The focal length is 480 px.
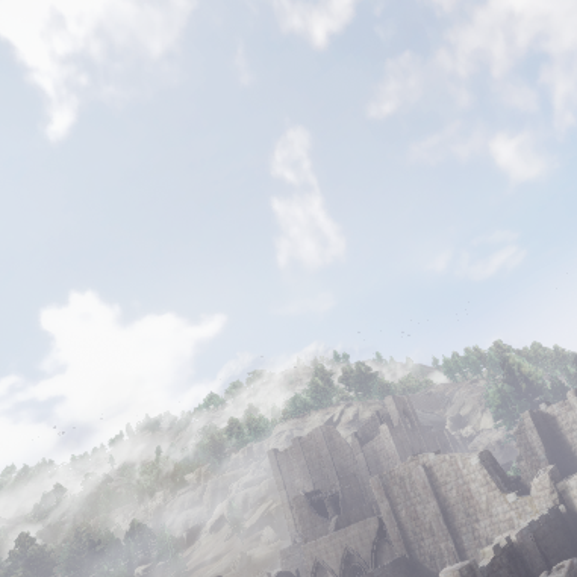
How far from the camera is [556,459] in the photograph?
35.2 metres

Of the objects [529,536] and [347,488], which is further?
[347,488]

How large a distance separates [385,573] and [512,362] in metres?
47.1

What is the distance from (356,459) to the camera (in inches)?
2561

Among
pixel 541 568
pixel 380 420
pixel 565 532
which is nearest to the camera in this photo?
pixel 541 568

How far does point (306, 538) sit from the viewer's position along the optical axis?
57.1 m

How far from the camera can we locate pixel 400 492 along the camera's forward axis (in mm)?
37058

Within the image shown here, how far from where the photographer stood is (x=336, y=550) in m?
42.4

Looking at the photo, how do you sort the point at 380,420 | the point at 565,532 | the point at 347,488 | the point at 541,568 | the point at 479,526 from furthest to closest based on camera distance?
the point at 380,420 > the point at 347,488 > the point at 479,526 > the point at 565,532 > the point at 541,568

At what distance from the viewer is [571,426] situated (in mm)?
34501

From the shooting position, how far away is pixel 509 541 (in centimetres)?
2304

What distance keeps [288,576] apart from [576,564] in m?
41.0

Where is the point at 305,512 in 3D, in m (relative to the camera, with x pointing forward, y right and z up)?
(57.96, 2.62, -26.81)

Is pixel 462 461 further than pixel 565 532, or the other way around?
pixel 462 461

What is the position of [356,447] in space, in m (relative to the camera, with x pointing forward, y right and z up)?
(65.39, 9.91, -21.97)

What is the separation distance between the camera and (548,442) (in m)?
35.8

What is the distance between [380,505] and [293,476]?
35.2 m

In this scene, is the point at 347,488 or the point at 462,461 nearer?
the point at 462,461

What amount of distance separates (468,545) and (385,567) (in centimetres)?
664

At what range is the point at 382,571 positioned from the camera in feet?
114

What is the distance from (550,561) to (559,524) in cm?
255

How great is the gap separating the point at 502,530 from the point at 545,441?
965 centimetres

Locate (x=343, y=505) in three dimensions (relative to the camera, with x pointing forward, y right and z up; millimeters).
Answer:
(56173, 6906, -25440)
